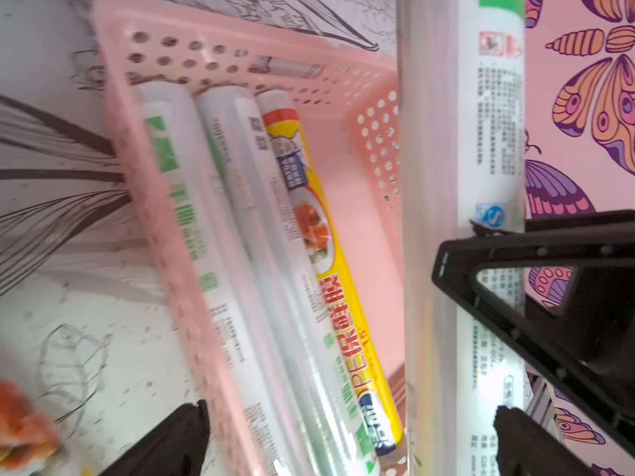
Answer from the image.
How far apart, point to point, are the held roll near (x=462, y=143) and the basket near (x=259, y=55)? Round it.
My estimate is 16 cm.

Looking at this photo, what's the depth of the held roll near (x=462, y=143)? Round it.
11 cm or so.

Which of the spot at pixel (x=383, y=109) and the spot at pixel (x=246, y=131) is the camera farther from?
The spot at pixel (x=383, y=109) is further away.

